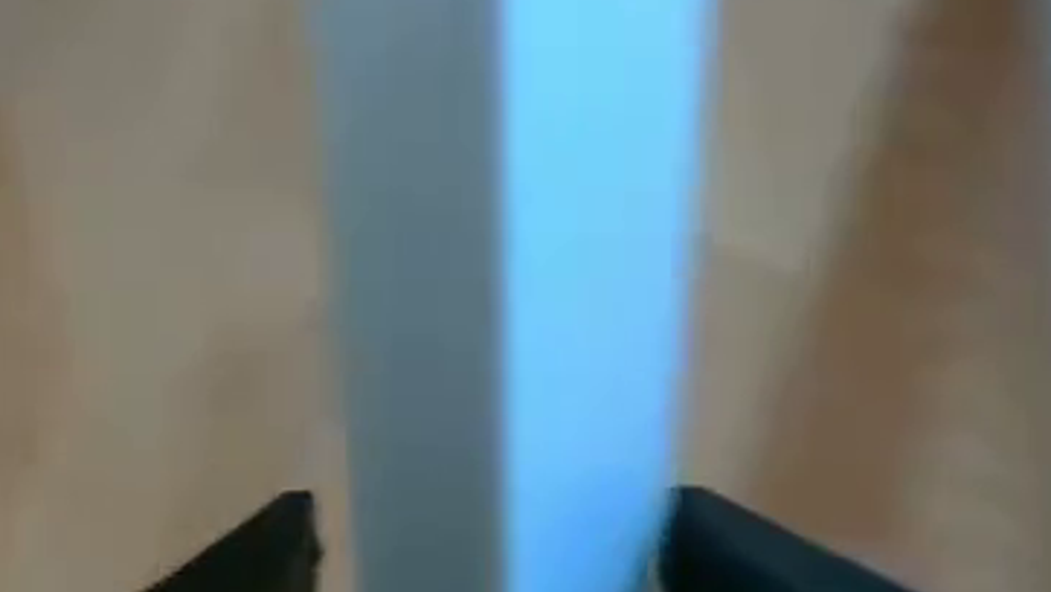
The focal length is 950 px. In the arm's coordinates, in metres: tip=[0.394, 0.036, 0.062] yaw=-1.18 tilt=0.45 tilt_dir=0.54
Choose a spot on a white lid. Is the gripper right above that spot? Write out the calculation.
White lid: at (509, 297)
Going straight down, the gripper lands at: (528, 542)
Gap right in the picture ≈ -0.003 m
Gap up in the picture ≈ 0.022 m
Picture right, in the arm's axes = (cos(yaw), sin(yaw)) = (cos(-1.18), sin(-1.18)) = (0.381, -0.925)
Picture up, in the arm's axes = (-sin(yaw), cos(yaw)) = (0.925, 0.381)
Move = gap right × picture right + gap up × picture up = -0.003 × (0.381, -0.925) + 0.022 × (0.925, 0.381) = (0.019, 0.011) m
Target = tip + move = (0.394, 0.036) + (0.019, 0.011) = (0.413, 0.047) m
Length of the move = √(0.019² + 0.011²) = 0.022 m
Lined up (within 0.02 m)? 0.022 ≥ 0.02, so no
